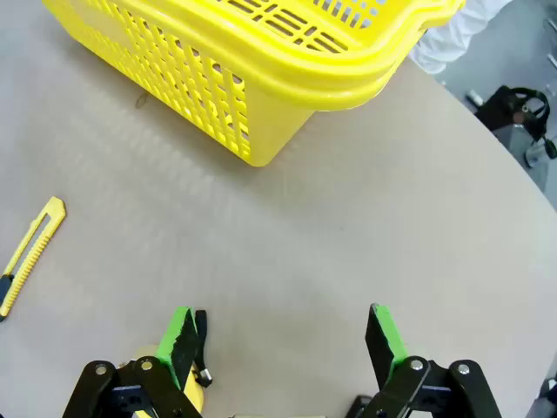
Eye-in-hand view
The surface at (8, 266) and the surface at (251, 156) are 24.3 cm apart.
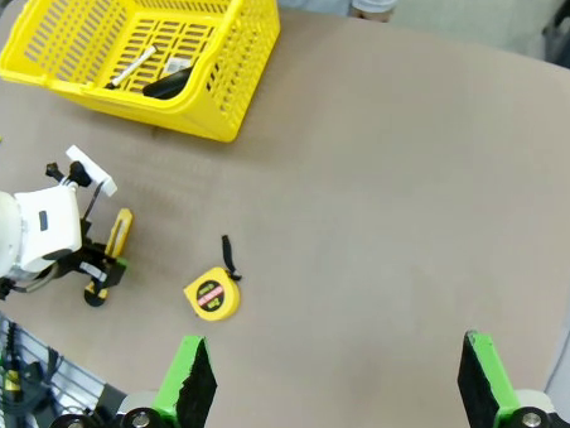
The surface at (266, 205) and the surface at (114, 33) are 39.9 cm apart.
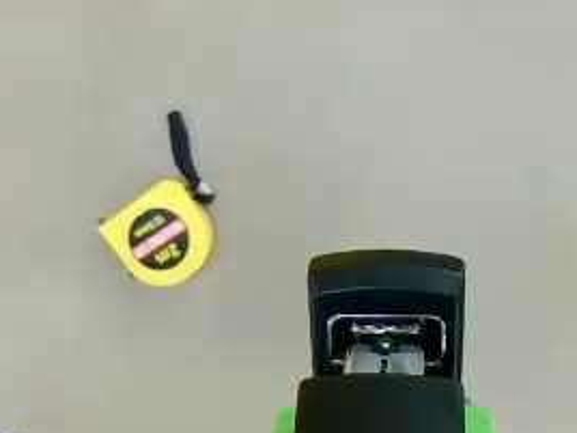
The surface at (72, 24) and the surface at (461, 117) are 25.7 cm apart.
